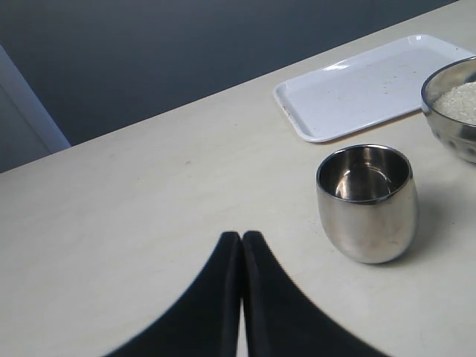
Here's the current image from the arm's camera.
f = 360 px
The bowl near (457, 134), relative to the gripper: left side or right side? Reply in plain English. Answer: Easy: right.
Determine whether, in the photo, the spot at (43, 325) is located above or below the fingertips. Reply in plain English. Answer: The spot at (43, 325) appears below the fingertips in the photo.
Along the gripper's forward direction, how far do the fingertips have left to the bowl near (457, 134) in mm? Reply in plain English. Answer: Estimated 205 millimetres.
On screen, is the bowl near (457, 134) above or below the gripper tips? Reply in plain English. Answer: In the image, the bowl near (457, 134) is above the gripper tips.
